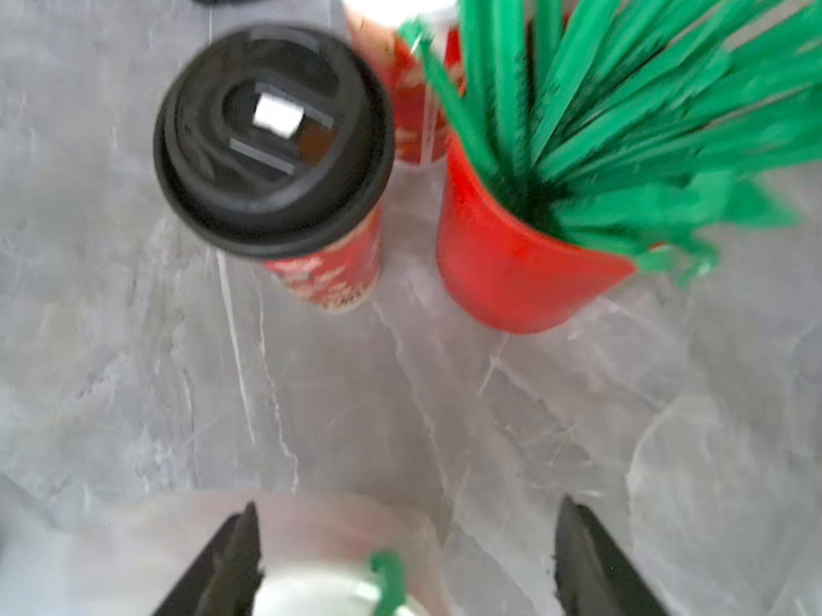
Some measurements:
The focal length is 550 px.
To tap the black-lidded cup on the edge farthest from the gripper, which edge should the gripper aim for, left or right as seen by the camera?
Left.
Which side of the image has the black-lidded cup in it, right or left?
Left.
